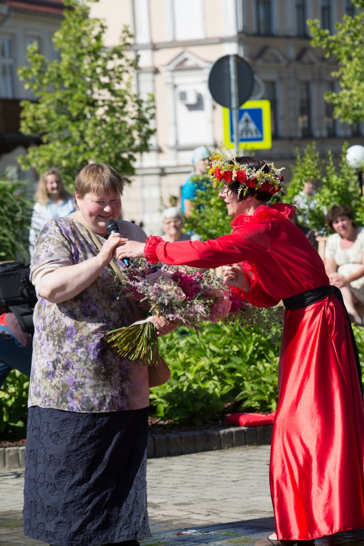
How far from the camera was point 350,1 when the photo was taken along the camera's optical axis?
44938mm

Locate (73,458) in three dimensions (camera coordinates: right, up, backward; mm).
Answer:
(-492, -844, -4031)

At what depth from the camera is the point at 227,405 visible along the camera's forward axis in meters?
7.58

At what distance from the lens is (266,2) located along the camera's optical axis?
41406 millimetres

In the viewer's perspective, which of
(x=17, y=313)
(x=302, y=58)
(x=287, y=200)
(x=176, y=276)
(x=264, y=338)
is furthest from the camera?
(x=302, y=58)

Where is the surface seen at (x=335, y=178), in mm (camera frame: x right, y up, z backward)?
(1824, 1127, -10516)

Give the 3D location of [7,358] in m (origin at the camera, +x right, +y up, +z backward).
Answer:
(-1.23, -0.60, -6.26)

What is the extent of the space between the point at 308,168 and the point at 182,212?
1.69 m

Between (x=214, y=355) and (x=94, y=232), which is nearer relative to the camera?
(x=94, y=232)

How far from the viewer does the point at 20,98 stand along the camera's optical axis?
36844 mm

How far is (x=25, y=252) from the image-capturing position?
9.94m

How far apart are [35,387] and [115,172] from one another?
42.2 inches

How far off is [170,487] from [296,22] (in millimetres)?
39501

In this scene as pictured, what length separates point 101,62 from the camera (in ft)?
90.9

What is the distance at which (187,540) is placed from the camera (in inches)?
184

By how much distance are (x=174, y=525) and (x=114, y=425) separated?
1.20 meters

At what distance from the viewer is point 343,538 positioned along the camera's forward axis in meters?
4.64

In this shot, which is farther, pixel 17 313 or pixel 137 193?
pixel 137 193

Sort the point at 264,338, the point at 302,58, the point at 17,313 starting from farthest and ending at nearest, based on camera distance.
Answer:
the point at 302,58
the point at 264,338
the point at 17,313

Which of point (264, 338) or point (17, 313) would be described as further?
point (264, 338)

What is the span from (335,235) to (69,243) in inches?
251

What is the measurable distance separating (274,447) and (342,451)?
1.15 feet

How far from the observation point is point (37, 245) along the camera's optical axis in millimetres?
4105
